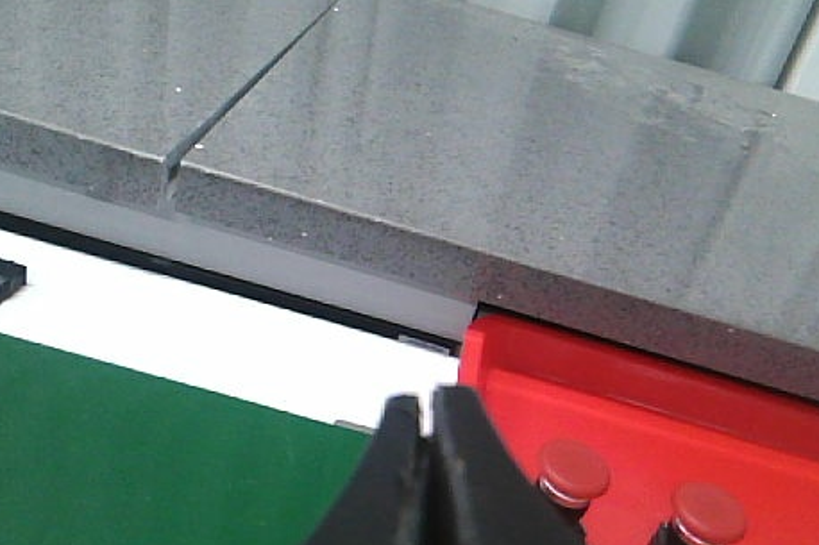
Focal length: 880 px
Input: Along the approach direction, how far is the red button @ (x=574, y=470) past the fingertips in metres?
Output: 0.267 m
Input: Is the red button @ (x=574, y=470) on the left or right of the gripper as seen in the photo?
Output: right
